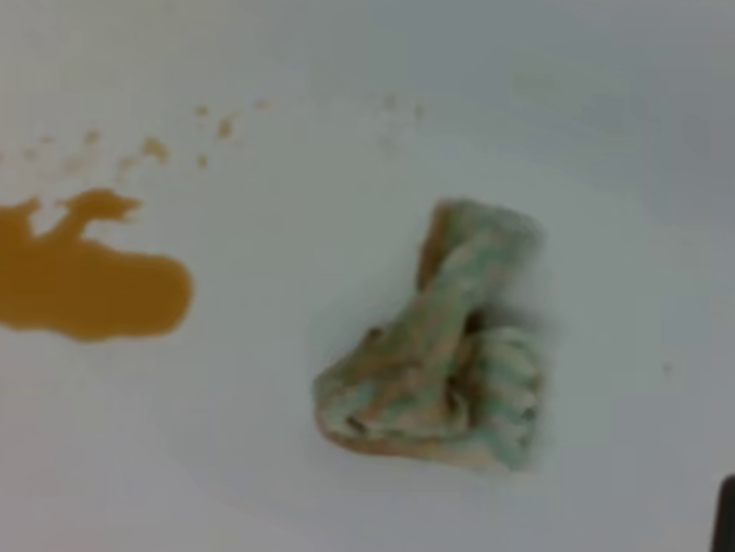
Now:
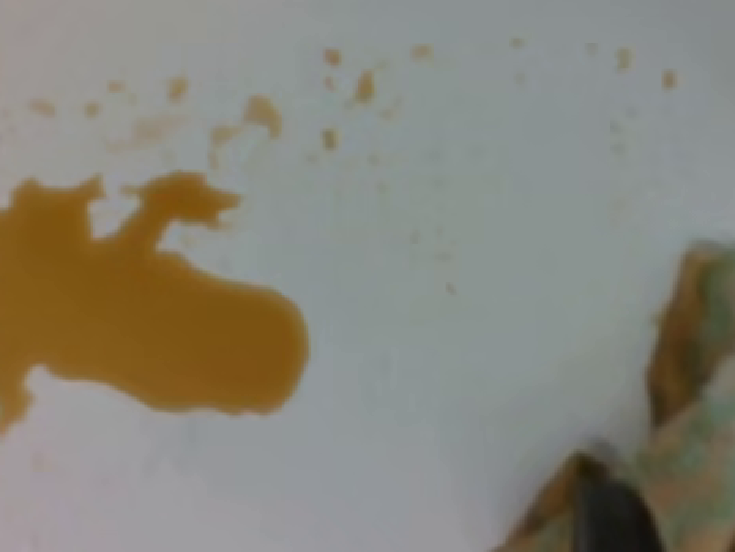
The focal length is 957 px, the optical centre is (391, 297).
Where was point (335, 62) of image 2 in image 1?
[203, 113]
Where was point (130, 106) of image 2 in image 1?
[59, 150]
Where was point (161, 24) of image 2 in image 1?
[80, 97]
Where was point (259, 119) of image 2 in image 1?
[152, 152]
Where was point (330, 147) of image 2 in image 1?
[203, 166]
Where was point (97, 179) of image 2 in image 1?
[35, 198]
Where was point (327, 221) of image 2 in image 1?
[202, 210]
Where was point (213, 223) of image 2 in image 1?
[122, 219]
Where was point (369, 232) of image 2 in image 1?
[231, 214]
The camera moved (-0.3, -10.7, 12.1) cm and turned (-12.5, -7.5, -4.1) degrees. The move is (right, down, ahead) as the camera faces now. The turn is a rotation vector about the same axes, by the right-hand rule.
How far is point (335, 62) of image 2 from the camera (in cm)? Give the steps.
In image 1: (203, 113)
Lens distortion: small
Without the rotation = (203, 113) rotated by (12.5, 7.5, 4.1) degrees = (344, -121)
Disparity in y = -121 - 62 = -183 px
Pixels from centre = -121 - 297 = -418 px
Depth = (focal length * move down - pixels from centre * move ahead) / disparity = (957 * (-10.7) - (-418) * 12.1) / (-183) = (-10239.9 - (-5057.8)) / (-183) = -5182.1 / (-183) = 28.3 cm
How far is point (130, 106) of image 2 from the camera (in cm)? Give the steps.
In image 1: (59, 150)
Lens distortion: small
Without the rotation = (59, 150) rotated by (12.5, 7.5, 4.1) degrees = (198, -85)
Disparity in y = -85 - 106 = -191 px
Pixels from centre = -85 - 297 = -382 px
Depth = (focal length * move down - pixels from centre * move ahead) / disparity = (957 * (-10.7) - (-382) * 12.1) / (-191) = (-10239.9 - (-4622.2)) / (-191) = -5617.7 / (-191) = 29.4 cm
